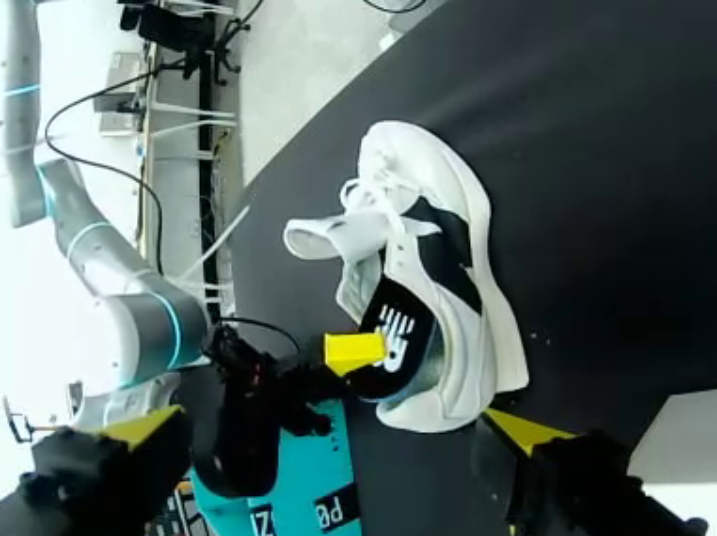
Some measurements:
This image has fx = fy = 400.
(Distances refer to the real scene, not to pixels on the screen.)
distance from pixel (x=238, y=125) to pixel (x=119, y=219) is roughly 1.3 m
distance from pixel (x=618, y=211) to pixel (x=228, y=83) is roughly 3.6 m
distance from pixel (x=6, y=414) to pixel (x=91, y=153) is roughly 2.3 m
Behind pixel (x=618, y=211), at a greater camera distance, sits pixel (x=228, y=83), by 2.9 m.
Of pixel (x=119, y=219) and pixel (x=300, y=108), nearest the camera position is pixel (x=300, y=108).
